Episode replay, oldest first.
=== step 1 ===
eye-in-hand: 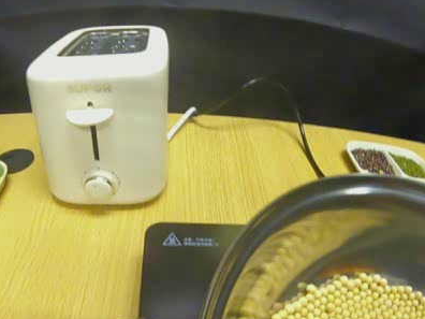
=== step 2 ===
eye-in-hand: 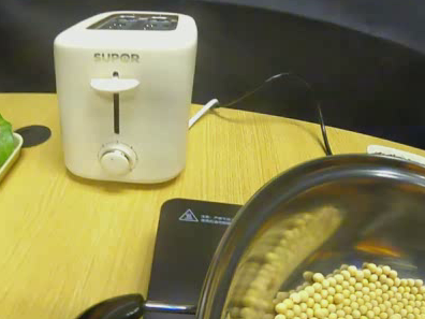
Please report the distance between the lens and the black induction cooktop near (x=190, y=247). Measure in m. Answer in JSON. {"estimate_m": 0.209}
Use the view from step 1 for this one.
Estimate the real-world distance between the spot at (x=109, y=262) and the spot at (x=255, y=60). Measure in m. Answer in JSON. {"estimate_m": 0.431}
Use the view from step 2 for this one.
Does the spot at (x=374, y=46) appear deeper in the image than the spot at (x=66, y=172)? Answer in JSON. {"estimate": true}
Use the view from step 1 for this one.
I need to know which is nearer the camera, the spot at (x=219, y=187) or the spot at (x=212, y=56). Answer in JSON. {"estimate": "spot at (x=219, y=187)"}
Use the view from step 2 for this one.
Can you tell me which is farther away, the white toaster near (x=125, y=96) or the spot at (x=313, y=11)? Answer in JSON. {"estimate": "spot at (x=313, y=11)"}
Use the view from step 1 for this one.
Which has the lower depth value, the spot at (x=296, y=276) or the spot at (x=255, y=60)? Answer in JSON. {"estimate": "spot at (x=296, y=276)"}
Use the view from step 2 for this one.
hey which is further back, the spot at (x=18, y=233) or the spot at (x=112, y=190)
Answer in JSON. {"estimate": "spot at (x=112, y=190)"}
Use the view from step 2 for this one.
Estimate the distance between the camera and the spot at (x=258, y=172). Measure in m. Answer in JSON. {"estimate_m": 0.382}
